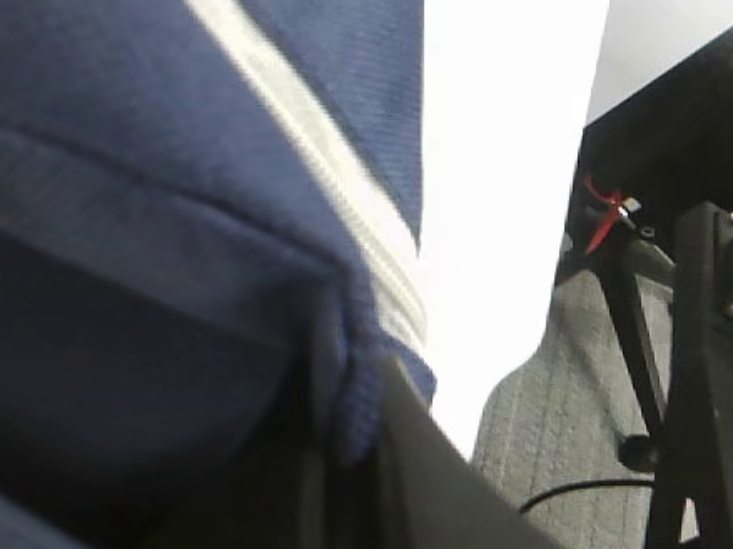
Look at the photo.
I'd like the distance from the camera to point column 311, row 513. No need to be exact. 8 cm
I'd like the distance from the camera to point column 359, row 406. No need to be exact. 10 cm
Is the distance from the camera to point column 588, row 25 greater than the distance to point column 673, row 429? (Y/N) Y
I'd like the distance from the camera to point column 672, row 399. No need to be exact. 49 cm
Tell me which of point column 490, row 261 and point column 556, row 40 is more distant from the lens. point column 556, row 40
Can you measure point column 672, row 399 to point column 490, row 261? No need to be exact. 15 cm
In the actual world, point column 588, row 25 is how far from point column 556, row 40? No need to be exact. 5 cm
